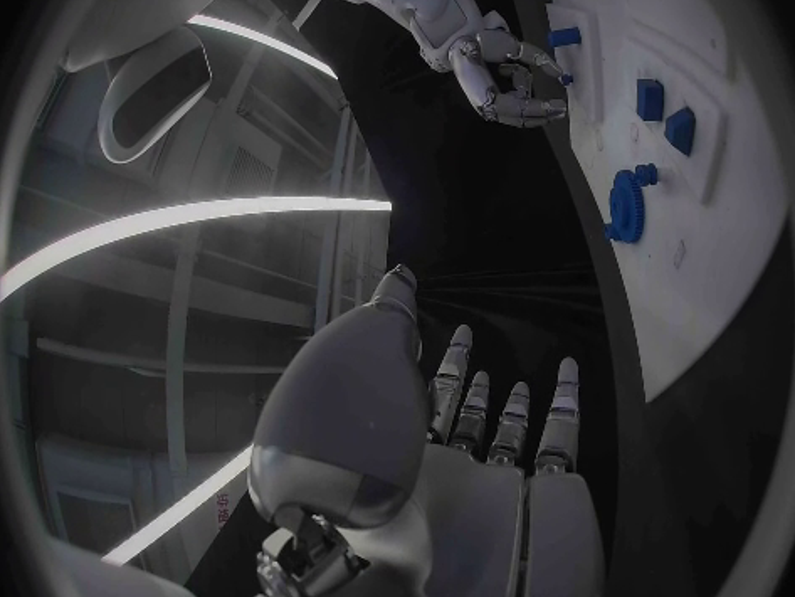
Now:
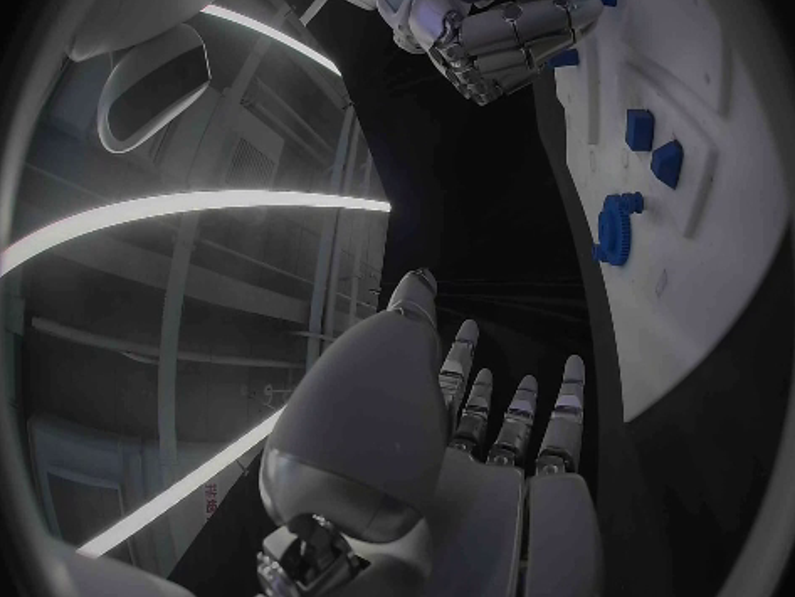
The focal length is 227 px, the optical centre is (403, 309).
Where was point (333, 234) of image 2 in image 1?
[335, 237]
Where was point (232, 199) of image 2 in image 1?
[233, 207]
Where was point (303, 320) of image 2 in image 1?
[308, 324]
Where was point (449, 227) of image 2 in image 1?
[452, 222]
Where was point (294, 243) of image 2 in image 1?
[297, 248]
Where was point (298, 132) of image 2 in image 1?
[295, 137]
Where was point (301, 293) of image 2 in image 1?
[306, 298]
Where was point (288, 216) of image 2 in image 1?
[289, 221]
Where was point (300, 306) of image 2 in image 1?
[304, 311]
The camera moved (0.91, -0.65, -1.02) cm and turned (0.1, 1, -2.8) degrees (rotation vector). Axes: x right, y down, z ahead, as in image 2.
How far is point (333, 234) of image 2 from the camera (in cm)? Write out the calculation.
Same point in image 1: (335, 237)
Lens distortion: too large to triangulate
Estimated depth ≈ 204.0 cm
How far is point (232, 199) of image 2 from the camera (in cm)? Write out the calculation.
Same point in image 1: (233, 207)
Lens distortion: too large to triangulate
Estimated depth ≈ 108.6 cm
